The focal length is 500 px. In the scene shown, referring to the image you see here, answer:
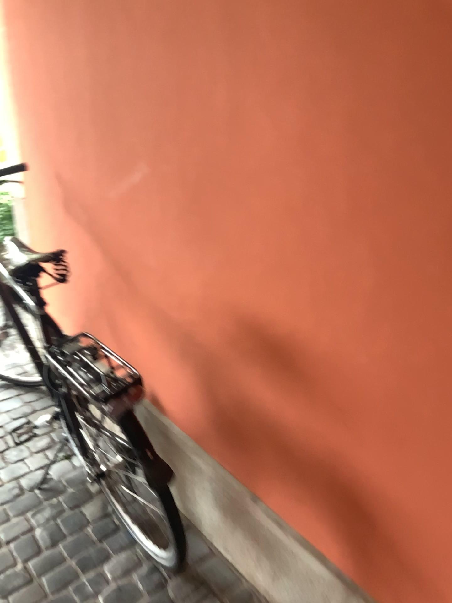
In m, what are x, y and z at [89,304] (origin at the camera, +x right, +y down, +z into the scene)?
(-0.56, 0.04, 2.09)

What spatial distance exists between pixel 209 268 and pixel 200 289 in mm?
88

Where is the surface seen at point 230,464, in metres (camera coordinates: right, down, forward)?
(0.02, 0.51, 1.54)

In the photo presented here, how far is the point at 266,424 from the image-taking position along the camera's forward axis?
1.35 metres

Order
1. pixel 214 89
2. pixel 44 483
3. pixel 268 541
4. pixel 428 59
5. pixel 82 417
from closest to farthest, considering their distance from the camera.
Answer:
pixel 428 59 → pixel 214 89 → pixel 268 541 → pixel 82 417 → pixel 44 483

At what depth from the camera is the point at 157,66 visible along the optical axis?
135cm

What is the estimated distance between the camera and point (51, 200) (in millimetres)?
2184

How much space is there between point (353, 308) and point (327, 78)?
45 cm

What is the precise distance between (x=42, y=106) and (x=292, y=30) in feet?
4.53

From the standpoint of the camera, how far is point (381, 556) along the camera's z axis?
3.68ft

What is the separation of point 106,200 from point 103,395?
0.72 metres

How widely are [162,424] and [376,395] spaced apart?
0.98 meters

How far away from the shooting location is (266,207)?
1164mm

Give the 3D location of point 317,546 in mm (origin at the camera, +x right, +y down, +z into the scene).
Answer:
(236, 639, 1283)

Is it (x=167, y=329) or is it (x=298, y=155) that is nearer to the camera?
(x=298, y=155)

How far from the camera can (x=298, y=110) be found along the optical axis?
1.02 metres

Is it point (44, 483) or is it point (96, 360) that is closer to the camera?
point (96, 360)

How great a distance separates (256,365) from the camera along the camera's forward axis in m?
1.33

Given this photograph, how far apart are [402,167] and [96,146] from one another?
118cm

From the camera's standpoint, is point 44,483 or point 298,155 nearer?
point 298,155

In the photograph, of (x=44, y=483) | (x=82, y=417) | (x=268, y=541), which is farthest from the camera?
(x=44, y=483)

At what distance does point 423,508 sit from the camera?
1.00 m

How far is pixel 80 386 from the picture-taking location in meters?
1.45
